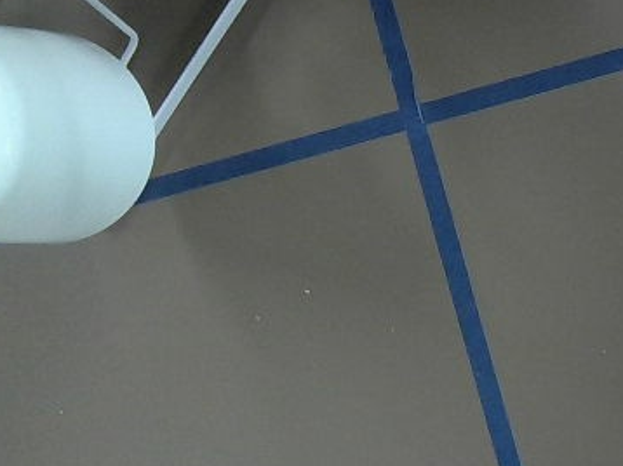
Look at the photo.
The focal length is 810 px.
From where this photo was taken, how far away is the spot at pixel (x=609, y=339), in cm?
I'd say 35.3 centimetres.
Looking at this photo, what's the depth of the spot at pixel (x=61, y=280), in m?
Looks like 0.387 metres.
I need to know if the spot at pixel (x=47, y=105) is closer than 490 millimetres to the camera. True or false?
True
